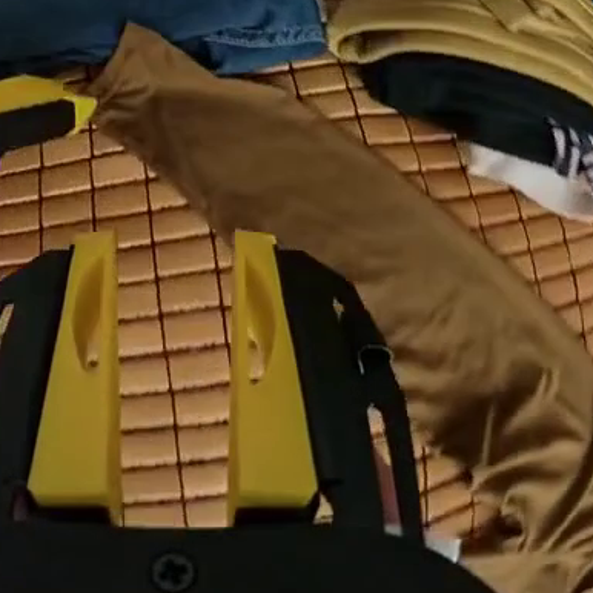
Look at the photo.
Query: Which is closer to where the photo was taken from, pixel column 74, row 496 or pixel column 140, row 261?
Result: pixel column 74, row 496
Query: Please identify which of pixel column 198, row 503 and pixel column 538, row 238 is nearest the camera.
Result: pixel column 198, row 503
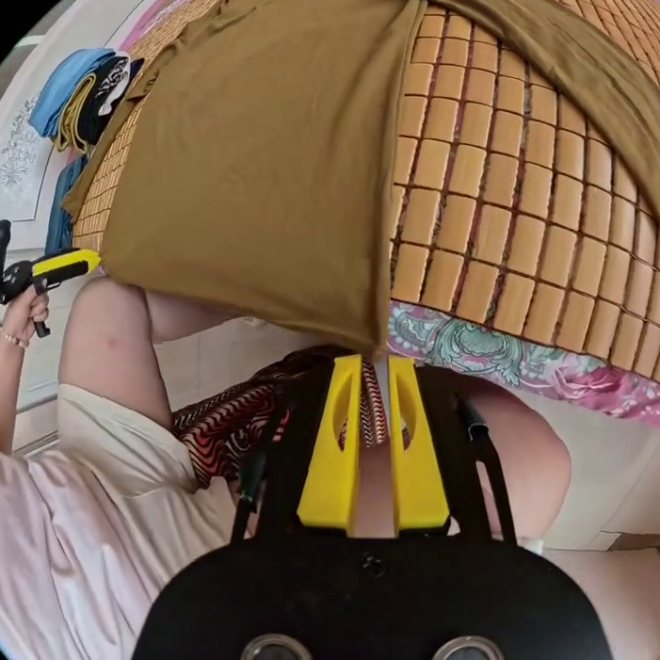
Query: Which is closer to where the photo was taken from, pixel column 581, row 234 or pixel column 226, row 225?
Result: pixel column 581, row 234
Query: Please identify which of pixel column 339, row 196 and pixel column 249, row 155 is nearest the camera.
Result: pixel column 339, row 196
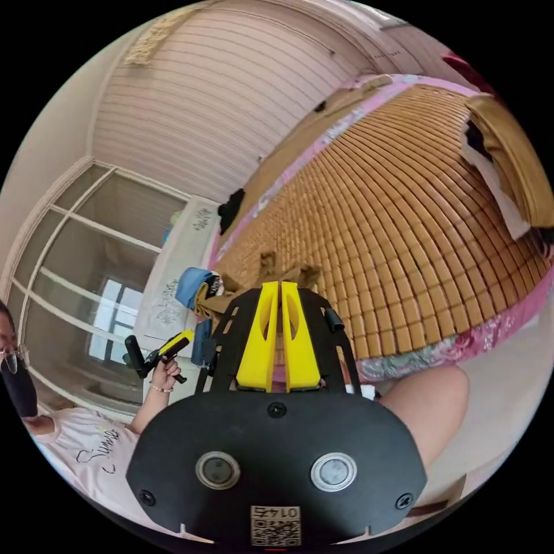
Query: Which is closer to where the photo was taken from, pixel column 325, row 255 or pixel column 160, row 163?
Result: pixel column 325, row 255
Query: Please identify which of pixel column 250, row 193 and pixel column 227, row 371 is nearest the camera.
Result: pixel column 227, row 371
